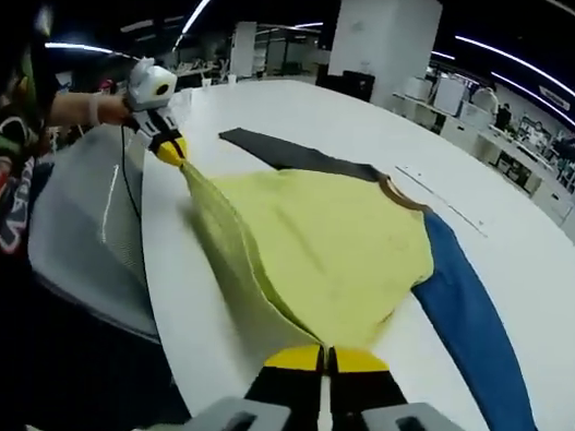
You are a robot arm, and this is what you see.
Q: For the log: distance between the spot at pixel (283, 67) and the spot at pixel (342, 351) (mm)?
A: Going straight from the spot at pixel (283, 67) to the spot at pixel (342, 351) covers 6533 millimetres.
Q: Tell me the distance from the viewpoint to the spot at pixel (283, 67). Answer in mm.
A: Measured from the camera, the spot at pixel (283, 67) is 5229 millimetres away.
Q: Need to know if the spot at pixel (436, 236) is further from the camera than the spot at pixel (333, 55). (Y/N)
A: N
